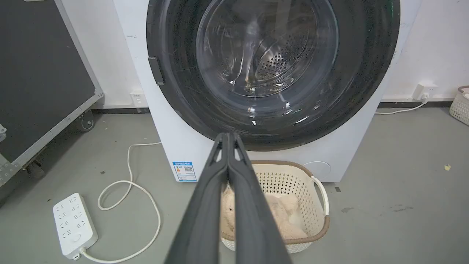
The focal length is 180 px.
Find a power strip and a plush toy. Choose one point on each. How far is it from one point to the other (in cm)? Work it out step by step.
Power strip: pixel (77, 233), depth ~ 54.8 cm
Plush toy: pixel (282, 204), depth ~ 53.9 cm
Offset across the image ~ 65.8 cm
Depth offset = 54.8 - 53.9 = 0.9 cm
Total distance = sqrt(offset across the image**2 + depth offset**2) = sqrt(65.8**2 + 0.9**2) = 65.8 cm
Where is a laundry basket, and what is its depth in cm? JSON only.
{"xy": [285, 178], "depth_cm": 59.3}
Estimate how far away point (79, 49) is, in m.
0.911
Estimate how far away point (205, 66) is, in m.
0.431
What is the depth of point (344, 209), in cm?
59.5
